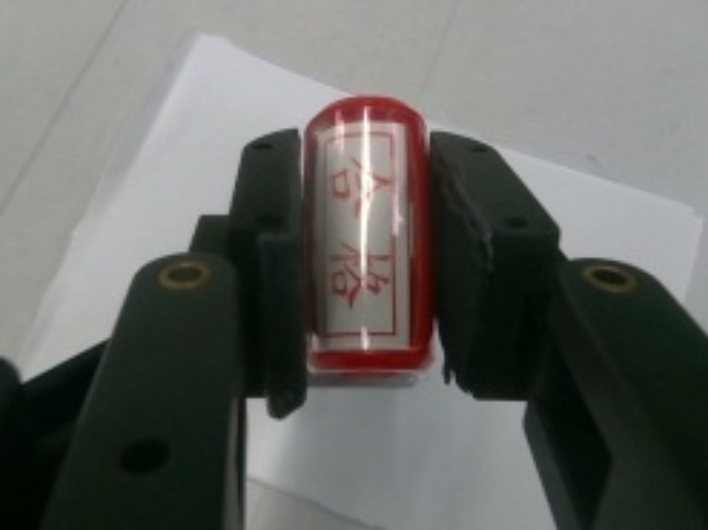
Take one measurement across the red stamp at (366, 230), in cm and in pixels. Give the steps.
True size ~ 4.7 cm
Opposite edges: (364, 98), (370, 373)
Apparent size = sqrt((370 - 364)**2 + (373 - 98)**2) = 275 px
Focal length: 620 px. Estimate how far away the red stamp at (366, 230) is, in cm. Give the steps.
Depth = focal length * true size / apparent size = 620 * 4.7 / 275 = 10.6 cm
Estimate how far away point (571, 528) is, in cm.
7.3
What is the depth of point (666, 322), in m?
0.071
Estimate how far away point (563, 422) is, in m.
0.078
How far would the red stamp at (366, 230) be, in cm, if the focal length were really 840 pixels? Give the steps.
Depth = focal length * true size / apparent size = 840 * 4.7 / 275 = 14.4 cm
